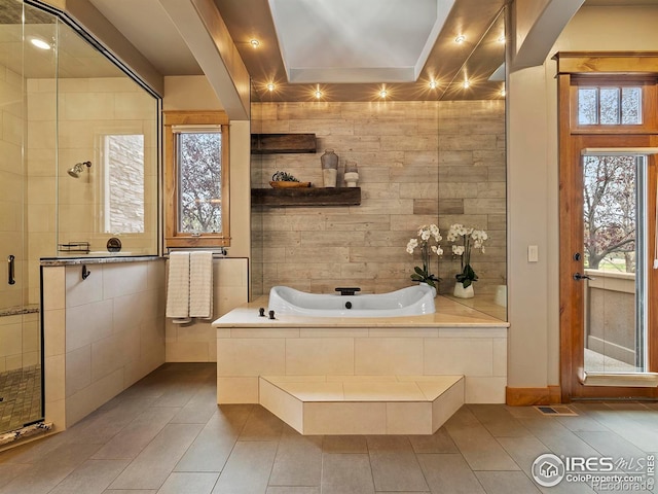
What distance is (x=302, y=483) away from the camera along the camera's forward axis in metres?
1.62

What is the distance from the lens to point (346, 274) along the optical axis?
3684 millimetres

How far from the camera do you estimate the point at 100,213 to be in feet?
10.8

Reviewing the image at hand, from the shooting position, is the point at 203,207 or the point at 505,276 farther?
the point at 203,207

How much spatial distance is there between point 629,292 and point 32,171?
4649 millimetres

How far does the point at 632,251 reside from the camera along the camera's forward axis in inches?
99.0

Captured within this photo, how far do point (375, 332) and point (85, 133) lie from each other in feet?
10.2

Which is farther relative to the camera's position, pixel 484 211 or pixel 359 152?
pixel 359 152

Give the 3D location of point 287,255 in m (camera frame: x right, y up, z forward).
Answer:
(-0.43, -0.09, 3.69)

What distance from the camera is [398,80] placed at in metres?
3.28

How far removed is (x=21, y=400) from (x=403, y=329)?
2476mm

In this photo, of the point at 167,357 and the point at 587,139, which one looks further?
the point at 167,357

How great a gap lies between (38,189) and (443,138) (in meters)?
3.67

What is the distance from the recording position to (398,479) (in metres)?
1.64

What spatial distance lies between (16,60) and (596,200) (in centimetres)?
443

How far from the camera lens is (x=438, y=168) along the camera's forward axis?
3652 mm

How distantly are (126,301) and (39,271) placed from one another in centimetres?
77

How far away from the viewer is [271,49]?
2812mm

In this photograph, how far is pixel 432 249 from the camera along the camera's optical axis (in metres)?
3.46

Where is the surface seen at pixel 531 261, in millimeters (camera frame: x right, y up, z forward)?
(1375, -101, 2441)

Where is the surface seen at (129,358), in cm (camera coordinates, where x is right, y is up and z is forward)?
(-159, -89, 285)
